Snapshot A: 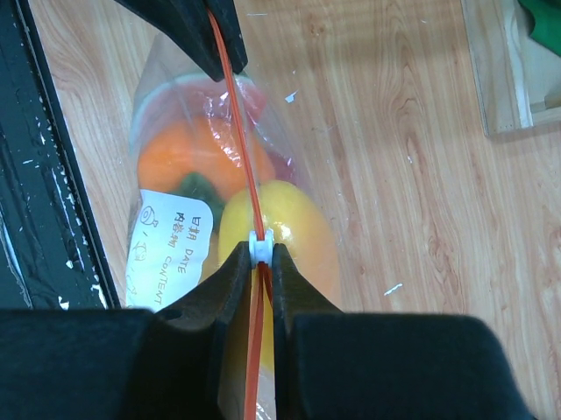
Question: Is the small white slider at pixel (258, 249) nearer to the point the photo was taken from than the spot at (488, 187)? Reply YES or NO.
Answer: YES.

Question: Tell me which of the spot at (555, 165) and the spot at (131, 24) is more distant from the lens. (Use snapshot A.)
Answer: spot at (555, 165)

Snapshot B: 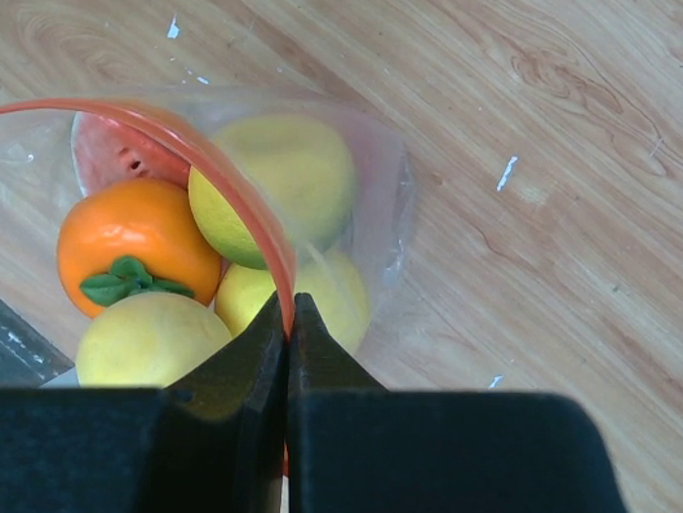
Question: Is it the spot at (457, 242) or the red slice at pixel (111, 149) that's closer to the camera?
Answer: red slice at pixel (111, 149)

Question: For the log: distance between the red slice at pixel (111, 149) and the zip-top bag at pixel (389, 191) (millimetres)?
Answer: 177

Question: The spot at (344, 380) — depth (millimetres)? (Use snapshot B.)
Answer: 84

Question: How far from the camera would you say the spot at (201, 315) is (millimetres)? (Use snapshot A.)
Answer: 74

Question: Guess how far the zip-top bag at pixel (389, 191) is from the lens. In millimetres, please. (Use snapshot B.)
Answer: 340

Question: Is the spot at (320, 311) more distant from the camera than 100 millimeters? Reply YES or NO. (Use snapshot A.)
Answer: NO.

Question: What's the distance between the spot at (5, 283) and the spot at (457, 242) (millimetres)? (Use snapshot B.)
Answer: 317

